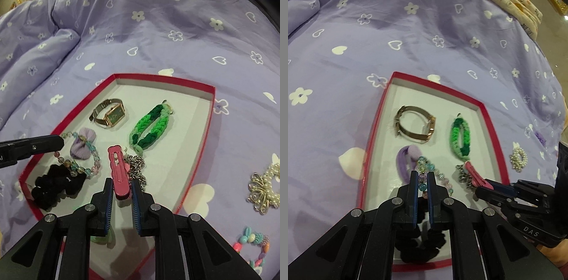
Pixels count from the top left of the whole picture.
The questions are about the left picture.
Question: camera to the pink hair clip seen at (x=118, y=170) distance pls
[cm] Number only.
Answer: 13

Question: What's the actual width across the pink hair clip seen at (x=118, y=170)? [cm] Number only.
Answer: 2

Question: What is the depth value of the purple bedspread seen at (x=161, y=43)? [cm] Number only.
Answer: 27

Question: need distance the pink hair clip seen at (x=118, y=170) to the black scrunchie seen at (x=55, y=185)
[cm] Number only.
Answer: 9

